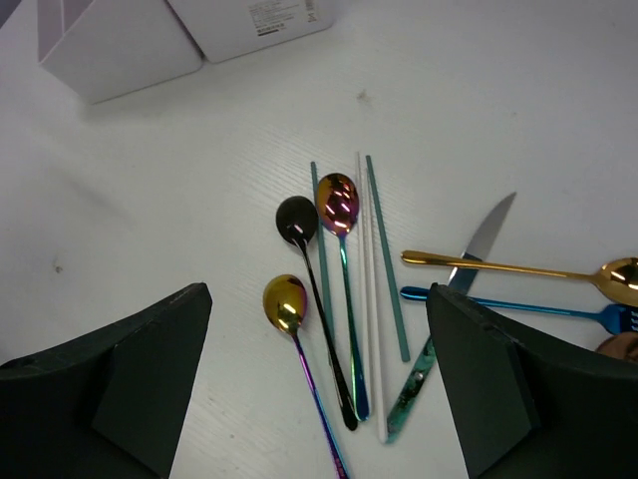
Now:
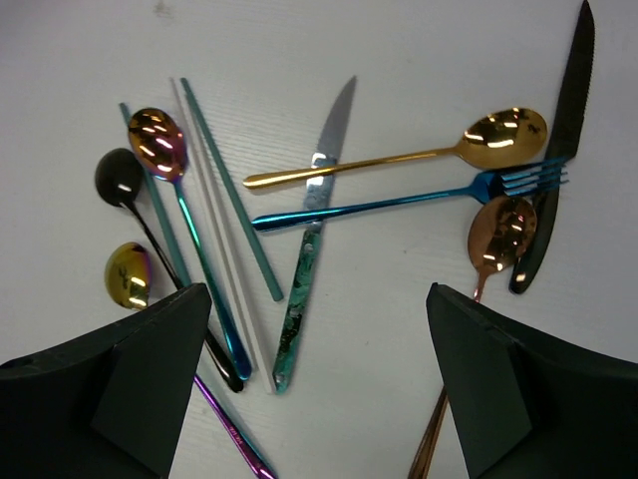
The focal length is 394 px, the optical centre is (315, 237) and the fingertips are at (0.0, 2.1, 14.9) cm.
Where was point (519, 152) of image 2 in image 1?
out of view
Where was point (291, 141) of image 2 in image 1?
[447, 230]
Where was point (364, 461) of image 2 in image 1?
out of view
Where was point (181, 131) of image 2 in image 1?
[358, 197]
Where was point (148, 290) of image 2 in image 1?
[299, 320]
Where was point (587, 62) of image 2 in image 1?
out of view
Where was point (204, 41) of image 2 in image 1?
[392, 130]
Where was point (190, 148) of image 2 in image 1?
[361, 213]
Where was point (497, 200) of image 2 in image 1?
[629, 335]
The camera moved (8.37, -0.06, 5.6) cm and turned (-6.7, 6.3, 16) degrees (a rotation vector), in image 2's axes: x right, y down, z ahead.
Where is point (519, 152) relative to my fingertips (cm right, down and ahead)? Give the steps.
In image 1: out of view, so can't triangulate
Depth ≈ 25.3 cm
Right of the camera ≈ 13.3 cm
Down from the camera ≈ -5.6 cm
From the fingertips = (right, down, depth) - fingertips = (13.3, -5.6, 25.3) - (0.0, 2.1, 14.9) = (13.3, -7.7, 10.4) cm
If I closed now, would that point be between the fingertips? no
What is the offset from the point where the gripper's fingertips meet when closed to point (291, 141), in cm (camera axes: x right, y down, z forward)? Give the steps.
In image 1: (447, 230)
Lens distortion: small
With the camera's turn undone = (447, 230) rotated by (6.7, -6.3, -16) degrees = (389, 155)
Shift in x = 389 - 291 = 98 px
Pixels from centre = 389 - 315 = 74 px
Depth = (focal length × move right - pixels from centre × move ahead) / shift = (394 × 8.37 - 74 × 5.6) / 98 = (3297.78 - 414.4) / 98 = 2883.38 / 98 = 29.4 cm
Right of the camera = (x - centre x) × depth / focal length = (291 - 315) × 29.4 / 394 = -1.8 cm
Down from the camera = (y - centre y) × depth / focal length = (141 - 237) × 29.4 / 394 = -7.2 cm
From the fingertips = (right, down, depth) - fingertips = (-1.8, -7.2, 29.4) - (0.0, 2.1, 14.9) = (-1.8, -9.3, 14.5) cm
If I closed now, would that point be between the fingertips? no
